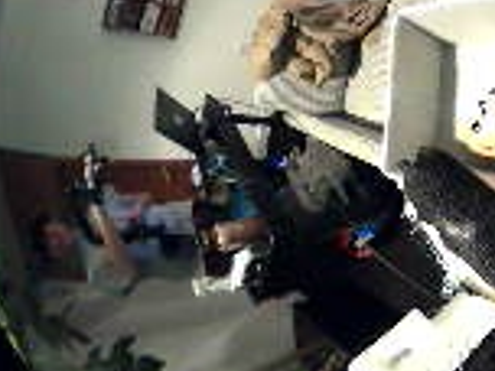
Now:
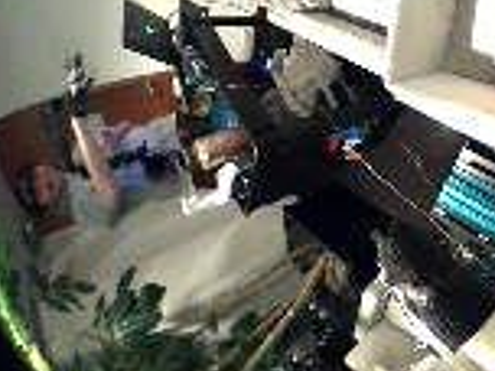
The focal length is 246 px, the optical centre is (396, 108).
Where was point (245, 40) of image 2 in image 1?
[263, 139]
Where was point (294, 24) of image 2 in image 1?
[308, 126]
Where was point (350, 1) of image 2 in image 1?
[357, 106]
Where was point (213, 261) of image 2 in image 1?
[217, 350]
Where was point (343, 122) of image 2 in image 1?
[356, 216]
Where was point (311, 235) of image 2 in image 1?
[321, 335]
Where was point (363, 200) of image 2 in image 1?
[376, 299]
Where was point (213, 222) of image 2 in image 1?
[218, 314]
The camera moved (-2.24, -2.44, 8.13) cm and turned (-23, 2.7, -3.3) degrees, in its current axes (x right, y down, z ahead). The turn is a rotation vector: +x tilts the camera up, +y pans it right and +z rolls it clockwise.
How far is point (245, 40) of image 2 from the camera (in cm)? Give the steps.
Same point in image 1: (263, 139)
Lens distortion: too large to triangulate
Depth ≈ 225.4 cm
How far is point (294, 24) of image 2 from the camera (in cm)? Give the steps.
Same point in image 1: (308, 126)
Lens distortion: too large to triangulate
Depth ≈ 84.6 cm
